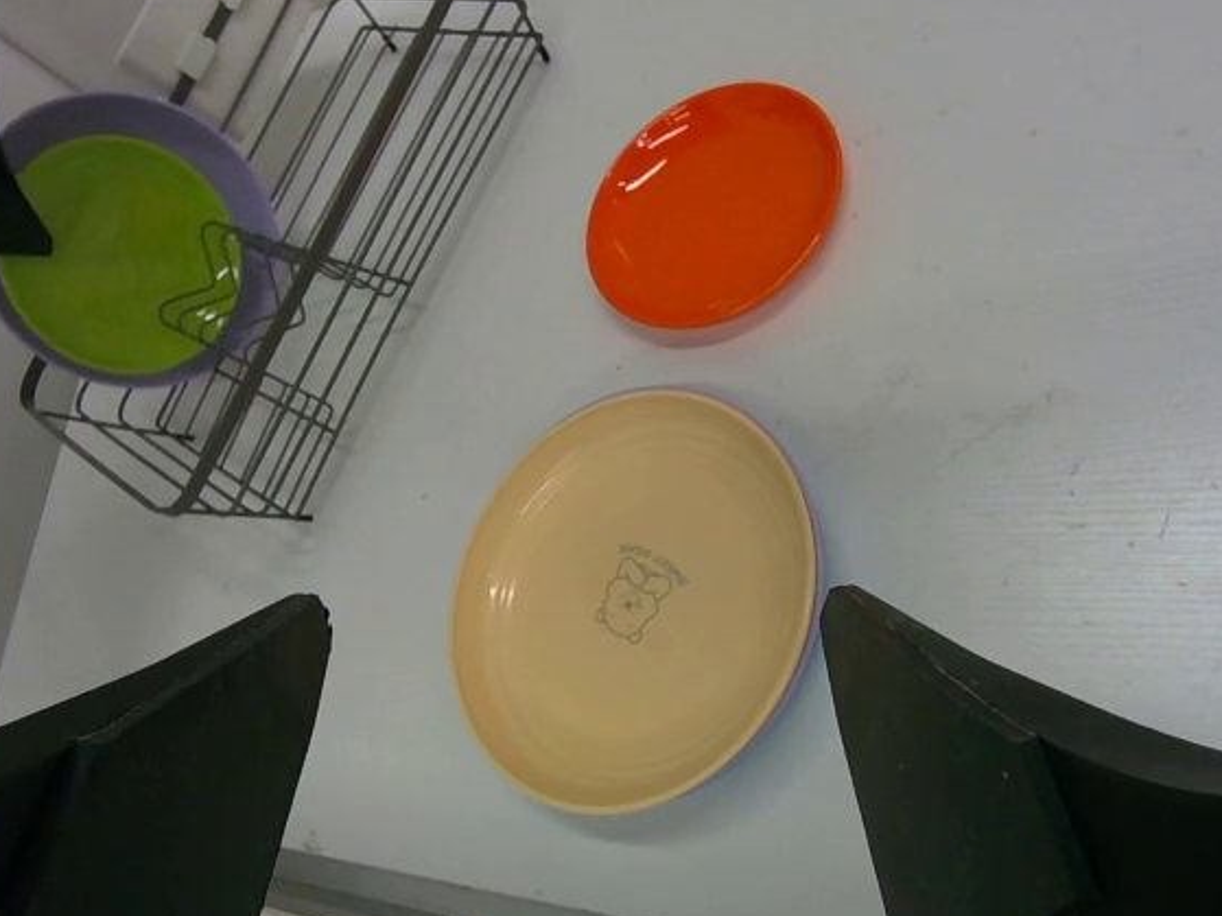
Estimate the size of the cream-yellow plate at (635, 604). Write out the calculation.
Real size ≈ 19.5 cm
Opposite edges: (538, 797), (731, 410)
Size in pixels = √((731 − 538)² + (797 − 410)²) = 432 px
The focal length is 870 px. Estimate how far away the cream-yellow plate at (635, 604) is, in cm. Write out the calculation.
Distance = focal length × real size ÷ size in pixels = 870 × 19.5 ÷ 432 = 39.3 cm
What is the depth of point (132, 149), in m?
0.568
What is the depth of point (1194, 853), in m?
0.055
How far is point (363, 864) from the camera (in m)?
0.480
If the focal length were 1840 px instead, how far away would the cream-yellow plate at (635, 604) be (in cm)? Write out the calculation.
Distance = focal length × real size ÷ size in pixels = 1840 × 19.5 ÷ 432 = 83.1 cm
